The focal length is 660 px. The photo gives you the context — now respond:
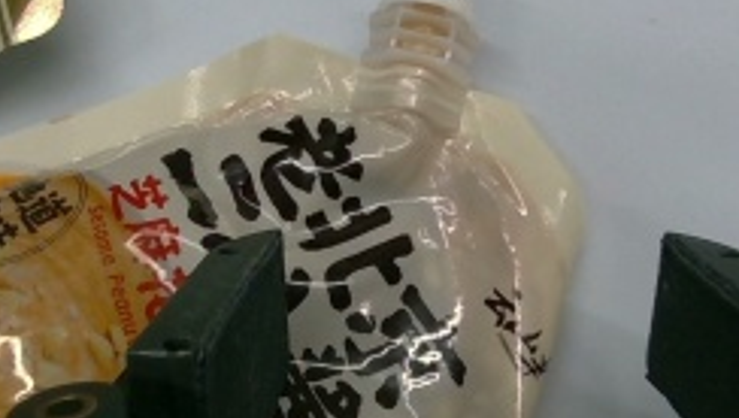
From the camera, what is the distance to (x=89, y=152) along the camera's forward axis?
0.135 metres

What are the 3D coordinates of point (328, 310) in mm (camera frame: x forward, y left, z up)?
(113, 7, -18)

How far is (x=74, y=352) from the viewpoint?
0.099 meters

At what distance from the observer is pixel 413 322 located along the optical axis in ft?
0.371

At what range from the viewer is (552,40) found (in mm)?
148

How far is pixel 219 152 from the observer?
0.124 m

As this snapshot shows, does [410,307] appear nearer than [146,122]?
Yes

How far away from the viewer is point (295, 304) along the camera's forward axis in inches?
4.28

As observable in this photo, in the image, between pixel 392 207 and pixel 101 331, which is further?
pixel 392 207

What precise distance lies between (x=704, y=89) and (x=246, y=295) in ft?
0.374

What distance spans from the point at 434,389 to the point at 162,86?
0.280 ft

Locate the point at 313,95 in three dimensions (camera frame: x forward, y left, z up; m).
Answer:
(0.140, 0.011, 0.024)

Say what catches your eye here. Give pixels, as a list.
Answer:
- clear spouted sauce pouch [380,283]

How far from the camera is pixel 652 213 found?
4.98 inches

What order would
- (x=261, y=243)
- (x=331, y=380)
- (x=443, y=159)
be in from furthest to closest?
(x=443, y=159) > (x=331, y=380) > (x=261, y=243)

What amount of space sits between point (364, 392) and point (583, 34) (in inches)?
3.72

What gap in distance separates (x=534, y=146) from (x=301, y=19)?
6.0 cm

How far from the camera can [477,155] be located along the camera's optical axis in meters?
0.133
